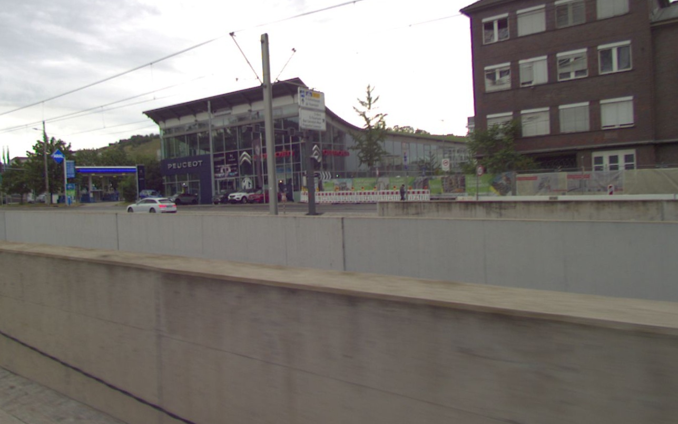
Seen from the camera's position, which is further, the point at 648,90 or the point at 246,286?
the point at 648,90

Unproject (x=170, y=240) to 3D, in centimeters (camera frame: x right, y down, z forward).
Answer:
(-574, 93, 1732)

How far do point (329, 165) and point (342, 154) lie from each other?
2.81m

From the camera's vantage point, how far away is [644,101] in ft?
127

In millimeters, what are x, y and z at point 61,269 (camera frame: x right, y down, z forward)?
(-12087, 2438, 21661)

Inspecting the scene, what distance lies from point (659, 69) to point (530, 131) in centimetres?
878

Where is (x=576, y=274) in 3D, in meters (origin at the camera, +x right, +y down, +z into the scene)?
(4.37, 1.12, 10.50)

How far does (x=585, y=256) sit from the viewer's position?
10.4m

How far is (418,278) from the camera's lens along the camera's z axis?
1227cm

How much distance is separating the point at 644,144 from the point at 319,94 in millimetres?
22539

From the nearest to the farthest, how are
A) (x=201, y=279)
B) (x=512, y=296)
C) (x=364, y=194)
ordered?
(x=512, y=296) < (x=201, y=279) < (x=364, y=194)

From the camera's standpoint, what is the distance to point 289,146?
182 feet

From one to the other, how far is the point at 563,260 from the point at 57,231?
19.9 m

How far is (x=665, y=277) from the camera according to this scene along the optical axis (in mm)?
9727

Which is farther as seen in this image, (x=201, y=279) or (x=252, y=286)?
(x=201, y=279)

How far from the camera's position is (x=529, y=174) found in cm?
4010

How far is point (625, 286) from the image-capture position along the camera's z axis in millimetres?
10061

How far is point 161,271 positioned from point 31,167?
7030 cm

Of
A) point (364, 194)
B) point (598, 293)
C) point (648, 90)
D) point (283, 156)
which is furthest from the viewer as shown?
point (283, 156)

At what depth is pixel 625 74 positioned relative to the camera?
3925 cm

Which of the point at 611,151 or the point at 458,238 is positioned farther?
the point at 611,151

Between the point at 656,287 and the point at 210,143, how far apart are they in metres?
50.5

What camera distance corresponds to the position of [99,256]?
65.3 ft
